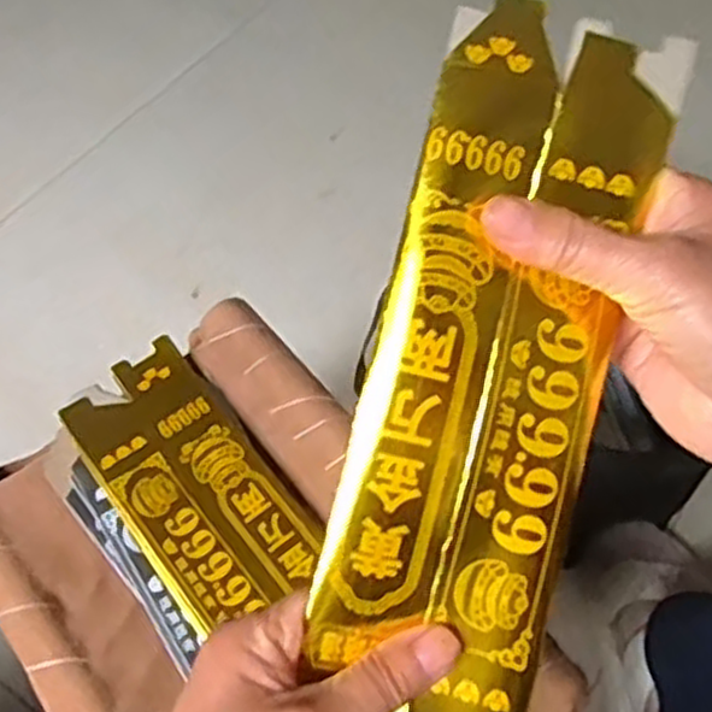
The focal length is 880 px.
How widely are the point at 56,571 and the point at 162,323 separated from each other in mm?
492

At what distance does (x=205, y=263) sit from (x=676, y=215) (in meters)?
0.749

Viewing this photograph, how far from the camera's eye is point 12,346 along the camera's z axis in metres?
0.906

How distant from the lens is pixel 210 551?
0.509 m

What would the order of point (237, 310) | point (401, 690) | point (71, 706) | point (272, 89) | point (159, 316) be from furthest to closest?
1. point (272, 89)
2. point (159, 316)
3. point (237, 310)
4. point (71, 706)
5. point (401, 690)

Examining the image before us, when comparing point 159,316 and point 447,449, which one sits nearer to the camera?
point 447,449

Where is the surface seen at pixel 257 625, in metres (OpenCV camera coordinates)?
(-0.033, 0.090, 0.299)

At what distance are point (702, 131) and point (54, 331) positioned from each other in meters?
0.981

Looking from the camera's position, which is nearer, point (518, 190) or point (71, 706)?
point (518, 190)

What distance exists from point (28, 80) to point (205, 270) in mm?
403

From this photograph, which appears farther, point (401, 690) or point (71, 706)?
point (71, 706)

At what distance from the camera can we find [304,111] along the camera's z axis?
1071mm

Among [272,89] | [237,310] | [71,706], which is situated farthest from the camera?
[272,89]

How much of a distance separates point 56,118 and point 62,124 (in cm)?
2.0

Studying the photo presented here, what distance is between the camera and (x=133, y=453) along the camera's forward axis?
53.4 cm

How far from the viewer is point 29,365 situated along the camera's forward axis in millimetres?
907

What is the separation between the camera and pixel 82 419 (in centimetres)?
54.1

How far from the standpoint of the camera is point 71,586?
50.6 centimetres

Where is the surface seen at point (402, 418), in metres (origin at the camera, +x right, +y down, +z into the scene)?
(0.016, 0.021, 0.302)

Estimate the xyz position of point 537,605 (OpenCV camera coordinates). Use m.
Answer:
(0.063, 0.086, 0.311)

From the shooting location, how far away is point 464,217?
11.82 inches

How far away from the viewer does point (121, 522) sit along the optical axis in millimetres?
525

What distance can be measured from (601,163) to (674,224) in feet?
0.106
